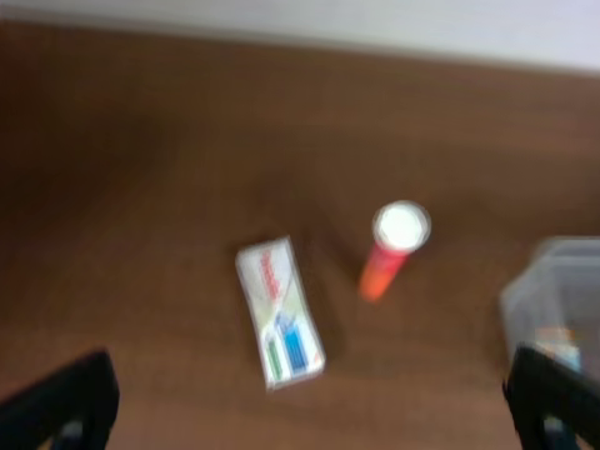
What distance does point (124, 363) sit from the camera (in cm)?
37.4

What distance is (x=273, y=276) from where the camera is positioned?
0.376m

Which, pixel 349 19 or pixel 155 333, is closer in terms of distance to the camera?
pixel 155 333

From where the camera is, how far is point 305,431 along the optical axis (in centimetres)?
34.6

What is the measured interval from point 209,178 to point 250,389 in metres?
0.230

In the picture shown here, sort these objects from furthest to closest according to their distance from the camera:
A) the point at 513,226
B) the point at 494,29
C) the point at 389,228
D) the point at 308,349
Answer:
the point at 494,29 → the point at 513,226 → the point at 308,349 → the point at 389,228

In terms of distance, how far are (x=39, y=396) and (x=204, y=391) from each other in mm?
315

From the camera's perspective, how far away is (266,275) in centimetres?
37.6

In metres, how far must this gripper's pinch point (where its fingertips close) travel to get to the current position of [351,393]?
0.292

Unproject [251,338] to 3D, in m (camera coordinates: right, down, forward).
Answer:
(-0.045, 0.106, 0.382)

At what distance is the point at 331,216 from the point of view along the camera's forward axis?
43.7 cm

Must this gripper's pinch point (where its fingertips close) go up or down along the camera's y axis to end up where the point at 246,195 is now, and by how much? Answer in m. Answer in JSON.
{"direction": "up", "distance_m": 0.066}

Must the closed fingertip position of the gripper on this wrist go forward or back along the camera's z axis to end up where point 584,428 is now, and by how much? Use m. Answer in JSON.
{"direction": "back", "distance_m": 0.028}

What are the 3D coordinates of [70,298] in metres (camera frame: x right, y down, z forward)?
(-0.223, 0.071, 0.403)

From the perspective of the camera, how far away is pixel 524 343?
1.150ft

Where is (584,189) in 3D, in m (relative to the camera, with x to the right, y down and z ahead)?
(0.324, -0.041, 0.446)

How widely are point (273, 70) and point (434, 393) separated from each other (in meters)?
0.424

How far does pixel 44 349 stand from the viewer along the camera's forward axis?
38.2 cm

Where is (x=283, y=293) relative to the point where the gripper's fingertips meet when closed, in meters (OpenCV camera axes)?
(-0.018, 0.027, 0.272)

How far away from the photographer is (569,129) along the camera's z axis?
484 mm

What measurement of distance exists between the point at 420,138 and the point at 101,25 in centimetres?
46.7

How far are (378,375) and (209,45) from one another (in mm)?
468

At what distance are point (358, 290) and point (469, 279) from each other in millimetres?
114

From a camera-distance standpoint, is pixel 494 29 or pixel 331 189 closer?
pixel 331 189

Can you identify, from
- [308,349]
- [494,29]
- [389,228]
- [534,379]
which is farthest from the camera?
[494,29]

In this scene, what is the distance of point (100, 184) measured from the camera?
1.509ft

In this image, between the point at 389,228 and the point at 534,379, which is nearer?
the point at 534,379
